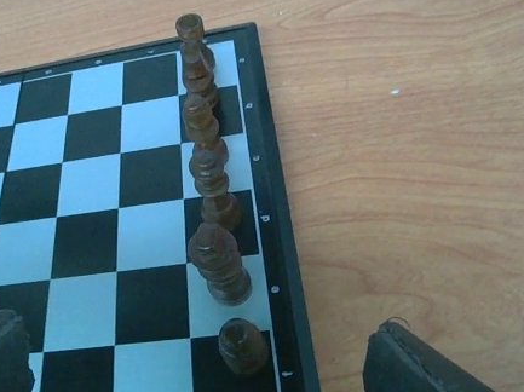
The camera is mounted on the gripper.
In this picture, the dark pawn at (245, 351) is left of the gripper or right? That's right.
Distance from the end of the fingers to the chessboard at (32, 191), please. It measures 171 millimeters.
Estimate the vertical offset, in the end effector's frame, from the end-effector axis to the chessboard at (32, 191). Go 39 millimeters down.
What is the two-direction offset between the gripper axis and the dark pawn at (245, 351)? It's 15 millimeters right and 49 millimeters down in the gripper's frame.
